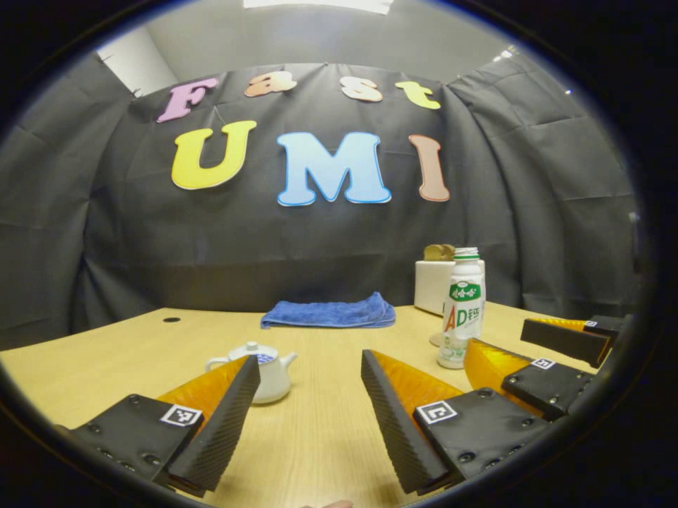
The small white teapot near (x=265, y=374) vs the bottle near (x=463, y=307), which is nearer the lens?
The small white teapot, I think.

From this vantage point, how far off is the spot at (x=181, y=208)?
Estimated at 696 mm.

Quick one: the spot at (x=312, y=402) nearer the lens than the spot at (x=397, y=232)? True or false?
True

